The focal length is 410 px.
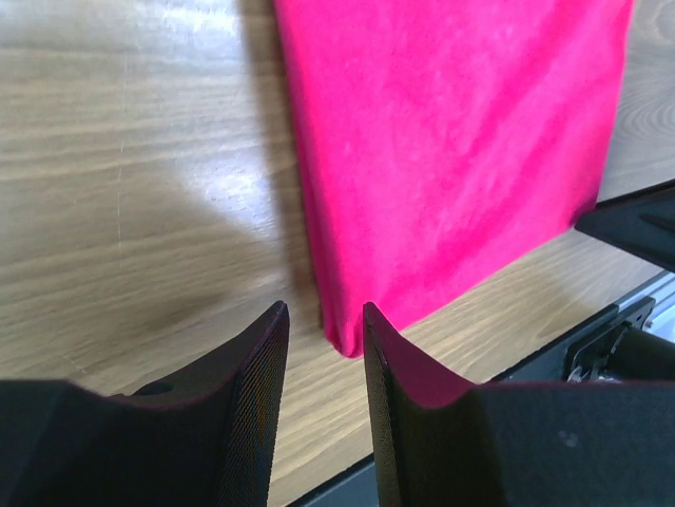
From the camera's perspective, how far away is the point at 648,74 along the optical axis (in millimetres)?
306

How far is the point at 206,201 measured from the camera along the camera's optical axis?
0.467ft

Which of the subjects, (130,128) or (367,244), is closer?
(130,128)

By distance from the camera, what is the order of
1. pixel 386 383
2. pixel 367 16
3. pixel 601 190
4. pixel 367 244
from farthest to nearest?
pixel 601 190
pixel 367 244
pixel 367 16
pixel 386 383

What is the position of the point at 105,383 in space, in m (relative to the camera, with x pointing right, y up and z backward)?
(-0.082, -0.044, -0.143)

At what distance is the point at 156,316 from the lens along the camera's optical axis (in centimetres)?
14.6

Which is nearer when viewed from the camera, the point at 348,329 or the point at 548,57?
the point at 348,329

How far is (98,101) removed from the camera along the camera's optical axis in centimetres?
11.5

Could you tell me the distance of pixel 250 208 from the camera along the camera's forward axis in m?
0.153

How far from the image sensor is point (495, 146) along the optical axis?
0.689ft

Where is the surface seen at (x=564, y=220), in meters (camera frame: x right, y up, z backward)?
(0.152, 0.026, -0.278)

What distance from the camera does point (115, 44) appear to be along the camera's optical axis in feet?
0.369

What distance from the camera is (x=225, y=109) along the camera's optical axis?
0.136 metres

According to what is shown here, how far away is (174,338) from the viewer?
0.153m

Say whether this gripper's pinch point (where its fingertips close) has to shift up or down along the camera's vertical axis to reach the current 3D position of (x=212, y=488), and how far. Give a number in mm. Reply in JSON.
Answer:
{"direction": "down", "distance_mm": 19}

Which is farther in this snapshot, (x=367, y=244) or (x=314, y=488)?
(x=314, y=488)

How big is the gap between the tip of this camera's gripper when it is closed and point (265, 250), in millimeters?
35

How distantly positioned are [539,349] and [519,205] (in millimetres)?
188

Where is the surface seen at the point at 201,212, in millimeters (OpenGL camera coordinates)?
(-48, 16, -143)

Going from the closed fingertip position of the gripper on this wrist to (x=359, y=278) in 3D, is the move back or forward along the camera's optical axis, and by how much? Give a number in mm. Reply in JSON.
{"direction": "forward", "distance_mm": 30}

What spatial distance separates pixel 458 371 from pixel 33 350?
24.5 centimetres

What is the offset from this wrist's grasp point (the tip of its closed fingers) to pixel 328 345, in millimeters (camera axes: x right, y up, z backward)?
(1, -24, -53)

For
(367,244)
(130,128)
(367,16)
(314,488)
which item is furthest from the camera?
(314,488)

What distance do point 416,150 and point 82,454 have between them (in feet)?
0.548

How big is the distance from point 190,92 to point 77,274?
6.6cm

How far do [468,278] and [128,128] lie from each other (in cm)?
18.0

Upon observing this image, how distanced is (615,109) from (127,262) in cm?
29.6
